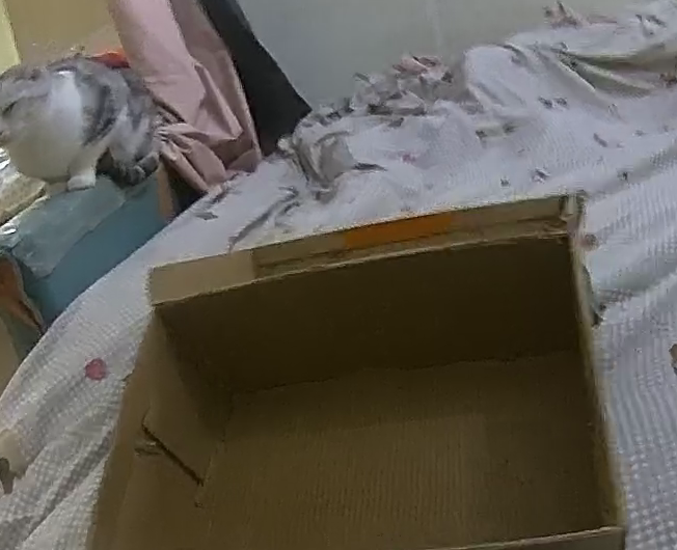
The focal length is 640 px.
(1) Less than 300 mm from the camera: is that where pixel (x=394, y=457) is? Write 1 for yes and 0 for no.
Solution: 0
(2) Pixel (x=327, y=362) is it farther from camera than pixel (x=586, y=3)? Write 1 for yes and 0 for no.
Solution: 0
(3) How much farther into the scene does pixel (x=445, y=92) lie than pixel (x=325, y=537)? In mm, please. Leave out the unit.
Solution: 908
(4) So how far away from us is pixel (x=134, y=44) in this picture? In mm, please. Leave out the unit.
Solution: 1133
